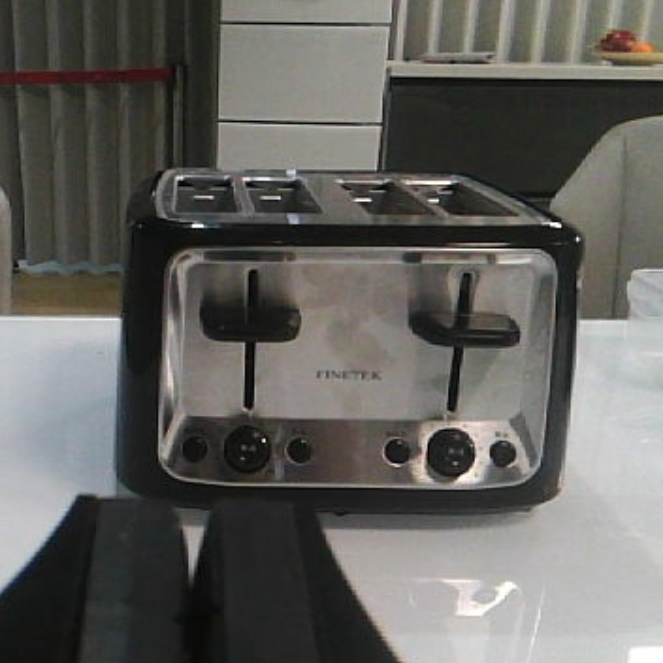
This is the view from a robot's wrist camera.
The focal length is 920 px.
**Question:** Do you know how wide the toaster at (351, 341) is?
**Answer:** roughly 24.5 centimeters

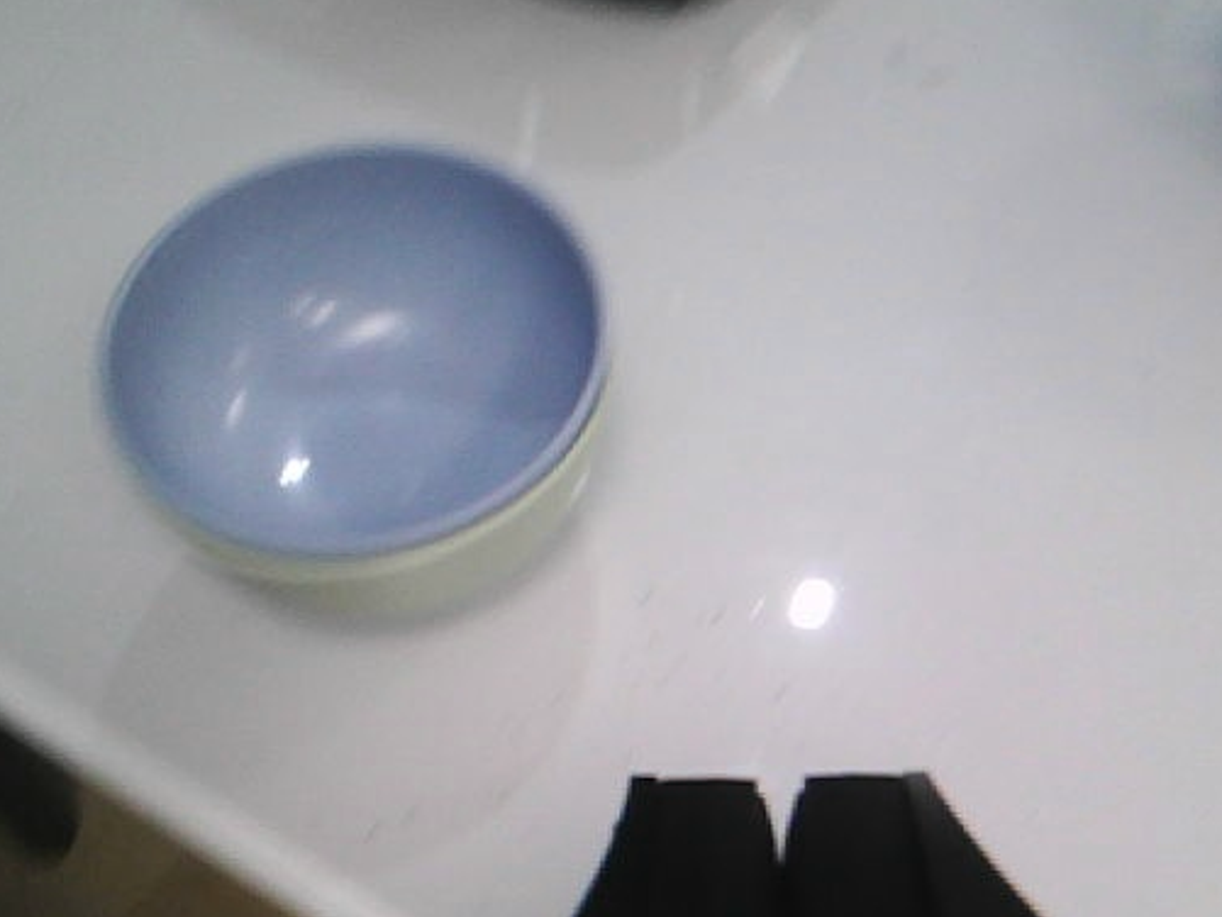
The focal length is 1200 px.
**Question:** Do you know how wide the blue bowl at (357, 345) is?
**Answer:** roughly 13.7 centimeters

